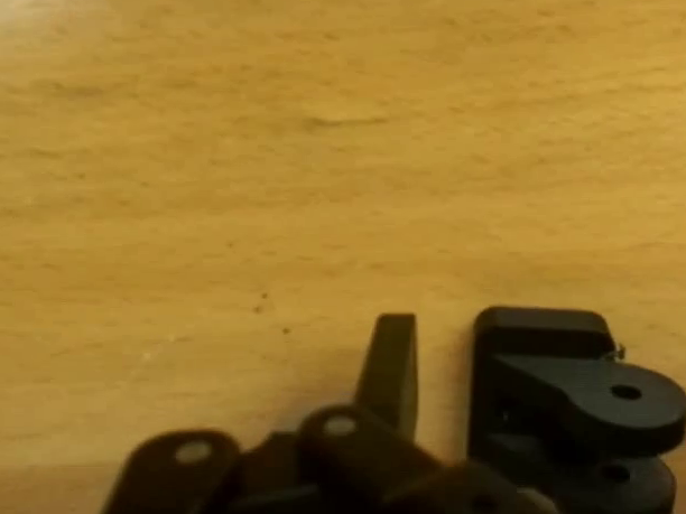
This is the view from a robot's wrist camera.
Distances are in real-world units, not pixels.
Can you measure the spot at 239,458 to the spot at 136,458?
13 millimeters

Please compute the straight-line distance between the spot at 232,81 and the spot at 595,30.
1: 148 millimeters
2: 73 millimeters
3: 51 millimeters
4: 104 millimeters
2: 73 millimeters

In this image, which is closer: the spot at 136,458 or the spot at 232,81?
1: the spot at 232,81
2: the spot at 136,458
2: the spot at 136,458

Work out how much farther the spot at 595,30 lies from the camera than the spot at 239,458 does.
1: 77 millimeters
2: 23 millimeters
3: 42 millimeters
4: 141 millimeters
3: 42 millimeters

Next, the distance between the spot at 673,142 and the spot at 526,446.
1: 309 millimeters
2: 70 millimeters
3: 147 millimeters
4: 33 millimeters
2: 70 millimeters

